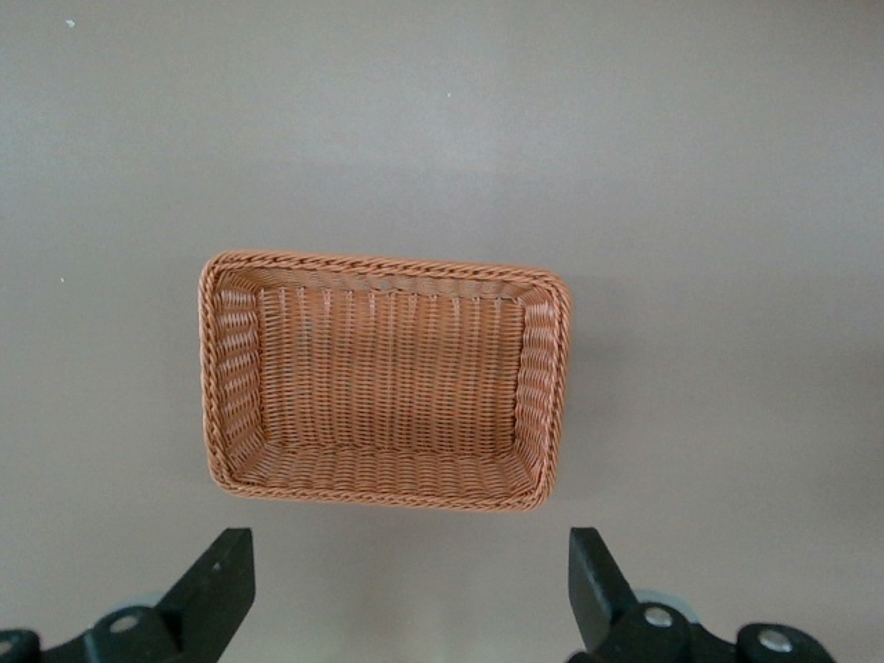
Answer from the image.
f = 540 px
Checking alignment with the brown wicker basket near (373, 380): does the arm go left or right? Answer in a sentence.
In the photo, the brown wicker basket near (373, 380) is found to the left of the gripper.
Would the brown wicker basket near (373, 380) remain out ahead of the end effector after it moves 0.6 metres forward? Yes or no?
no
